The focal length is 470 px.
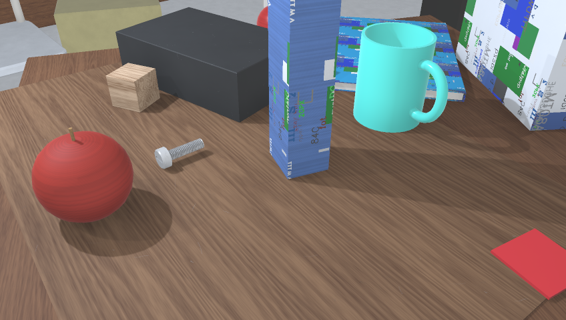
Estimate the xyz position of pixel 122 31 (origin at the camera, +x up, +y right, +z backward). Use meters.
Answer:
(0.153, -0.190, -0.557)

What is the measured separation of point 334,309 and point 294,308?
0.085 feet

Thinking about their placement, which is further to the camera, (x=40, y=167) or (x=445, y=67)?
(x=445, y=67)

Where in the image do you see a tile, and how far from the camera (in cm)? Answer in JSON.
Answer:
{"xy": [536, 262], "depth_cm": 33.6}

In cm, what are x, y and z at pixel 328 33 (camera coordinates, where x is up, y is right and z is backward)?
(9.5, 3.4, -35.2)

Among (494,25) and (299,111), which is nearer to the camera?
(299,111)

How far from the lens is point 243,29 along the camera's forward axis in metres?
0.565

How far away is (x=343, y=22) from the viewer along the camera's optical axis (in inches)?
28.47

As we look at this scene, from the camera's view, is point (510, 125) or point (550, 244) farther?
point (510, 125)

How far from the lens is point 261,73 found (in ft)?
1.627

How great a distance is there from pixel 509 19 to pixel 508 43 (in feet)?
0.087

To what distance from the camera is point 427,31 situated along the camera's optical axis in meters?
0.470

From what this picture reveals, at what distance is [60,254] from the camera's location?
0.342 meters

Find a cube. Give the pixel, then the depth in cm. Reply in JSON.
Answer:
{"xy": [133, 87], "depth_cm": 49.6}

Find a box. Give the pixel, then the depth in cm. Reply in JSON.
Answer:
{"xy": [203, 59], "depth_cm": 49.0}

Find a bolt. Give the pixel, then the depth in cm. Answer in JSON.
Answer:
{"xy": [177, 153], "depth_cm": 42.9}

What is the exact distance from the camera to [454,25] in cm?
224.4

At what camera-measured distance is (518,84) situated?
0.505 m

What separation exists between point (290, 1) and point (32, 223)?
0.261 meters

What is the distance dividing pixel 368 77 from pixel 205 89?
17.3 centimetres

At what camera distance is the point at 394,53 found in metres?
0.435
